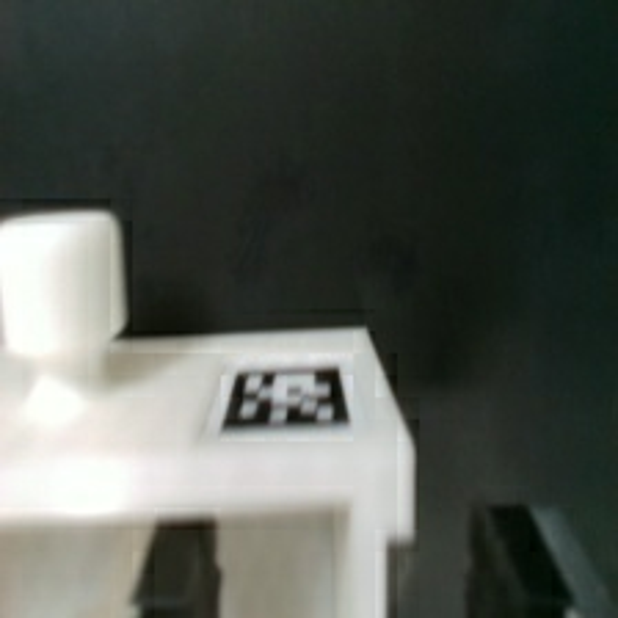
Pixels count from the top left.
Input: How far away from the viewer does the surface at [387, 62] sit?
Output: about 3.8 inches
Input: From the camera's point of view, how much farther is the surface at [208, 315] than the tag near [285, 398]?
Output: about 1.3 inches
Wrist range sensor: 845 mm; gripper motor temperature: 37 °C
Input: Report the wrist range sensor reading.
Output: 845 mm
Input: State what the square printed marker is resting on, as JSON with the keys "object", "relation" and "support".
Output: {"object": "square printed marker", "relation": "on", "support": "white furniture surface"}
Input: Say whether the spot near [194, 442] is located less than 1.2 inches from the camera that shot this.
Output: no
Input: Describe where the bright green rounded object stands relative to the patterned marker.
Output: The rounded object is white, not bright green, and it stands to the left of the patterned marker.
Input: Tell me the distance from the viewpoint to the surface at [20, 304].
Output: about 2.8 inches
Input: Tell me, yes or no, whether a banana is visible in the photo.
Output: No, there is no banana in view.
